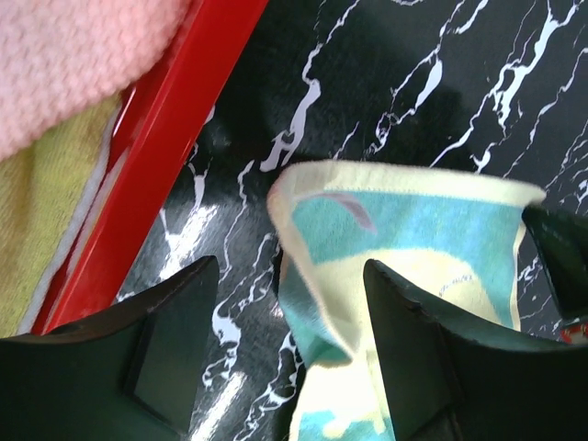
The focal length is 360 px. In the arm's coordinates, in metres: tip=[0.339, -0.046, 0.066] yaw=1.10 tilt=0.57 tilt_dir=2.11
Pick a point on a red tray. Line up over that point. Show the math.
Red tray: at (168, 105)
Spot straight below the gripper: (258, 219)
Error right in the picture ≈ -0.041 m
Error up in the picture ≈ 0.067 m
Picture right, in the arm's axes = (cos(yaw), sin(yaw)) = (cos(1.10), sin(1.10)) = (0.454, 0.891)
Picture up, in the arm's axes = (-sin(yaw), cos(yaw)) = (-0.891, 0.454)
Move = error right × picture right + error up × picture up = -0.041 × (0.454, 0.891) + 0.067 × (-0.891, 0.454) = (-0.078, -0.006) m
Goal = tip + move = (0.339, -0.046) + (-0.078, -0.006) = (0.261, -0.052) m
Length of the move = √((-0.078)² + (-0.006)²) = 0.078 m
Lined up before the move (within 0.02 m)? 0.078 ≥ 0.02, so no
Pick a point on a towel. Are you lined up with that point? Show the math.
Towel: at (447, 229)
Spot straight below the gripper: (258, 219)
Error right in the picture ≈ 0.128 m
Error up in the picture ≈ -0.019 m
Picture right, in the arm's axes = (cos(yaw), sin(yaw)) = (cos(1.10), sin(1.10)) = (0.454, 0.891)
Picture up, in the arm's axes = (-sin(yaw), cos(yaw)) = (-0.891, 0.454)
Move = error right × picture right + error up × picture up = 0.128 × (0.454, 0.891) + (-0.019) × (-0.891, 0.454) = (0.075, 0.105) m
Goal = tip + move = (0.339, -0.046) + (0.075, 0.105) = (0.414, 0.059) m
Length of the move = √(0.075² + 0.105²) = 0.129 m
Lined up (within 0.02 m)? 0.129 ≥ 0.02, so no
